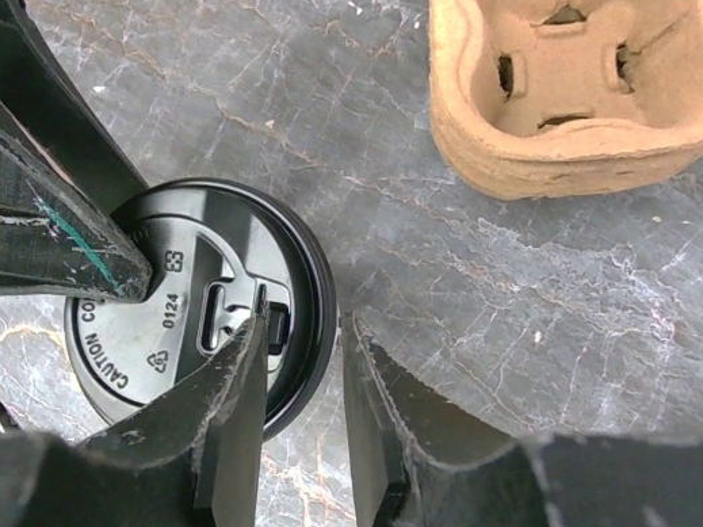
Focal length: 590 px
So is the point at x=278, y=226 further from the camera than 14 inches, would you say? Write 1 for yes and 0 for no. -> 0
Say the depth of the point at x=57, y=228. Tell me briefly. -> Maybe 6.2 inches.
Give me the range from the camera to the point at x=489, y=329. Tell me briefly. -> I'd say 10.9 inches.
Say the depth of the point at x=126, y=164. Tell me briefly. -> Looks like 8.0 inches.
